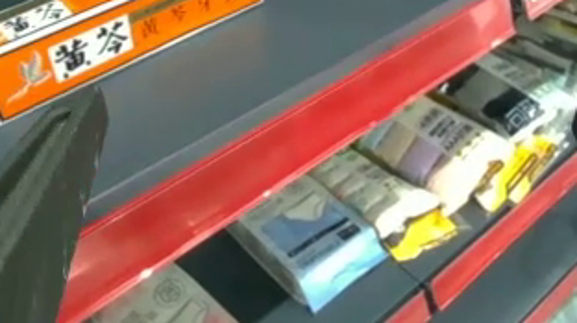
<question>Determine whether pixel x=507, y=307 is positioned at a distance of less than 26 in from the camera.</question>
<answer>no</answer>
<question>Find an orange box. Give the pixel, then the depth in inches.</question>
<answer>x=108, y=21, 13.3 in</answer>
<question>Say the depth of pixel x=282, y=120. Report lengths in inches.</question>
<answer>13.3</answer>
